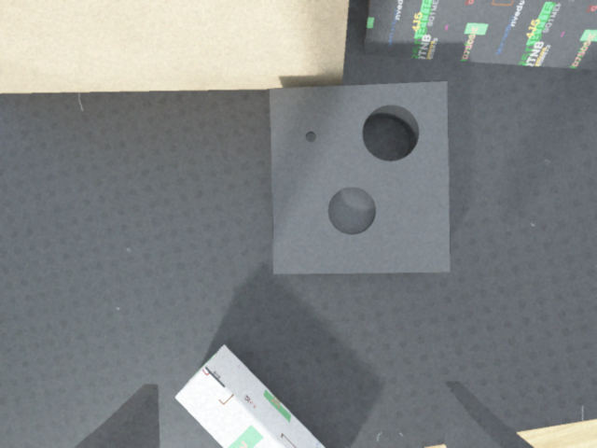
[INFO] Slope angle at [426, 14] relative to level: 52°
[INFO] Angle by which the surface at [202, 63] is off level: 90°
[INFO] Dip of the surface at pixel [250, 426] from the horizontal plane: 0°
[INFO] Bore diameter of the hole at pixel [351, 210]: 21 mm
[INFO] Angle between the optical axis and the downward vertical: 4°
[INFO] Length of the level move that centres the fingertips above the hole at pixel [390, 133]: 111 mm
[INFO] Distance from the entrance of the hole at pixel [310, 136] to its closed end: 3 mm
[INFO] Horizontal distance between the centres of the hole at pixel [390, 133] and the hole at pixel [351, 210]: 37 mm
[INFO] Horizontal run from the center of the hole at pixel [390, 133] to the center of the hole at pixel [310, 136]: 34 mm
